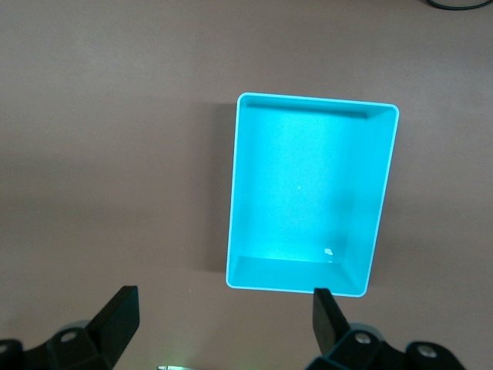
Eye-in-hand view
Question: What side-to-side motion aligns the claw with the bin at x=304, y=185?
[1] left: 4.8 inches
[2] right: 4.8 inches
Answer: 2

Question: In the approach direction, what's the distance between the fingertips and the bin?
[1] 8.3 inches
[2] 31.3 inches
[3] 16.1 inches
[4] 4.2 inches
Answer: 3

Question: Compute the up-down displacement of the bin from the gripper's pointing axis in the tool frame.
Answer: Up: 0.6 inches.

